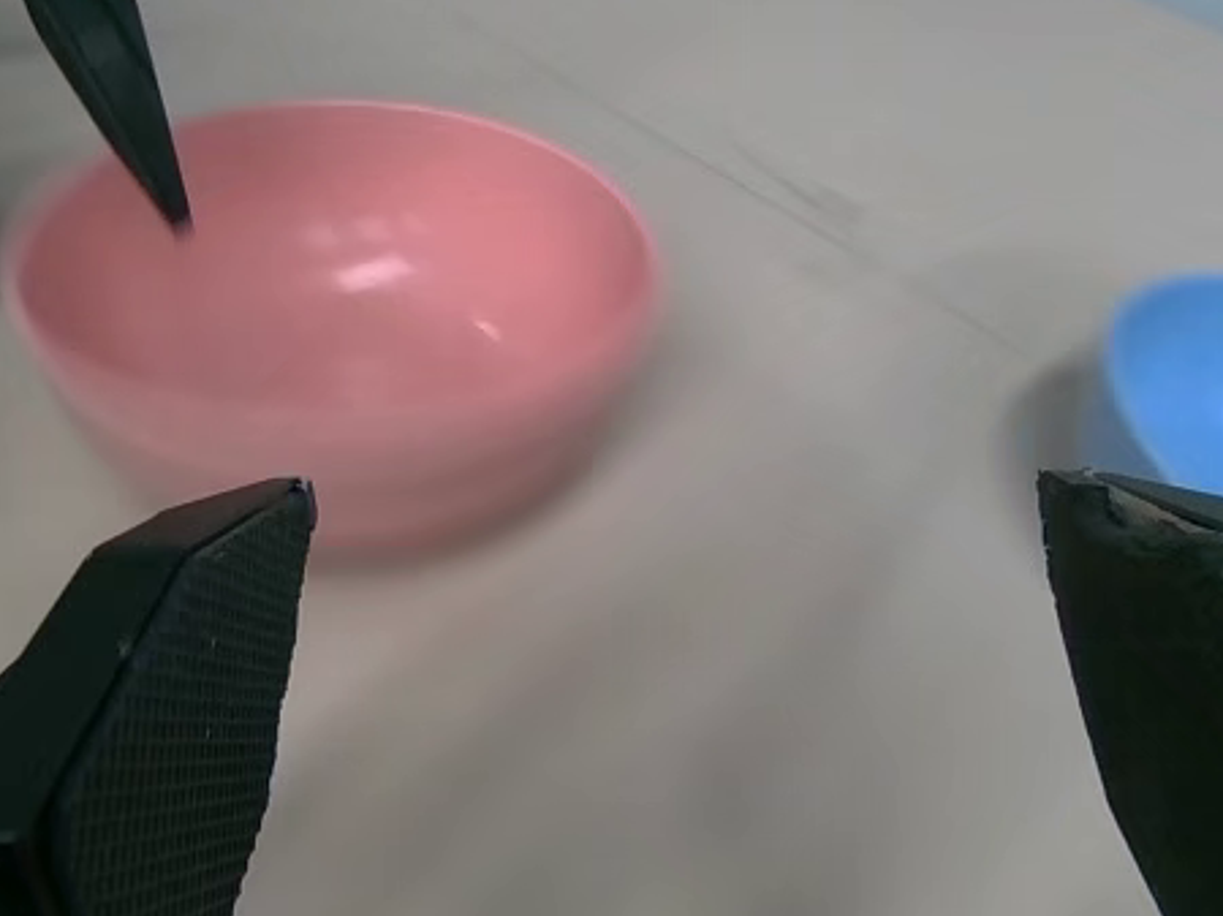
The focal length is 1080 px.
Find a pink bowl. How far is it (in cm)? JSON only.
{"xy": [403, 311], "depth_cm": 28.4}
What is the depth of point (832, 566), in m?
0.263
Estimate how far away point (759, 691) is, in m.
0.233
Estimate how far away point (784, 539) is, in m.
0.267
